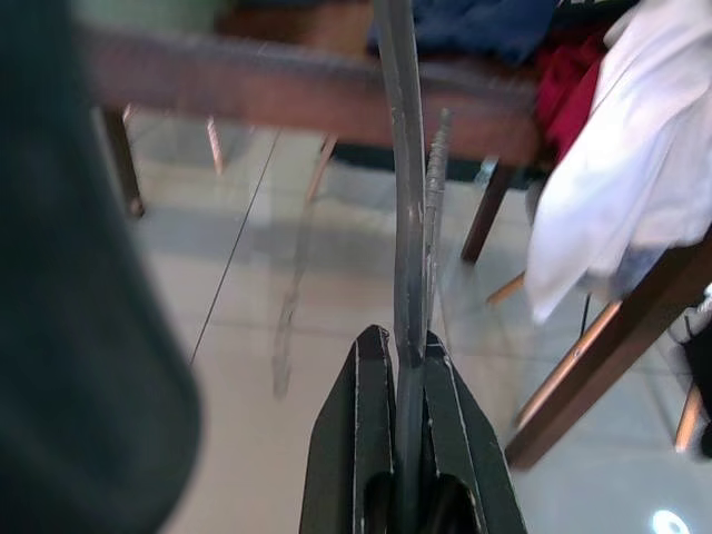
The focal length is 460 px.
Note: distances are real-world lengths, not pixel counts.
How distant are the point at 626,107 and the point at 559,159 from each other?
0.227 feet

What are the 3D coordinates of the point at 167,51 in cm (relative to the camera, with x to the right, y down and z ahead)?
(-15.6, -17.8, 36.9)

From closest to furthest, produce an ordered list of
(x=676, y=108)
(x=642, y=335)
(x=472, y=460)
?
(x=472, y=460)
(x=676, y=108)
(x=642, y=335)

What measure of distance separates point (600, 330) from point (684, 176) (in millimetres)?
382

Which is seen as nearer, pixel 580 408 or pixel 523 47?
pixel 523 47

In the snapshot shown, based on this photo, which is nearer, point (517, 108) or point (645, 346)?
point (517, 108)

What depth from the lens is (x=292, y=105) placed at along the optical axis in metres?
0.387

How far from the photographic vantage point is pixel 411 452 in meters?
0.071

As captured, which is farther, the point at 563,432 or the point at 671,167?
the point at 563,432

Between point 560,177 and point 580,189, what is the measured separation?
0.020m

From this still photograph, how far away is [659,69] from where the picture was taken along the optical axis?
0.314 meters

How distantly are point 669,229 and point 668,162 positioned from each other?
0.070 meters

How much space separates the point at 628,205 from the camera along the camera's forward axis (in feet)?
1.178

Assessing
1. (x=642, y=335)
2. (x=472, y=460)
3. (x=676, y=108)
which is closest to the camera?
(x=472, y=460)

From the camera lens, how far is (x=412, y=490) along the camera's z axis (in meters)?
0.069

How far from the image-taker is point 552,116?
1.226 ft

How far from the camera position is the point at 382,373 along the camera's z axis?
0.083m

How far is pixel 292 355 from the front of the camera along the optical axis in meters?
1.018

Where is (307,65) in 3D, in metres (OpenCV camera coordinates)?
(-0.040, -0.164, 0.363)

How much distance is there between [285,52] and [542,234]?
281 mm

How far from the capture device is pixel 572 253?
16.20 inches

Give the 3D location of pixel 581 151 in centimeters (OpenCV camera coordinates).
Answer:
(17.9, -9.3, 35.8)
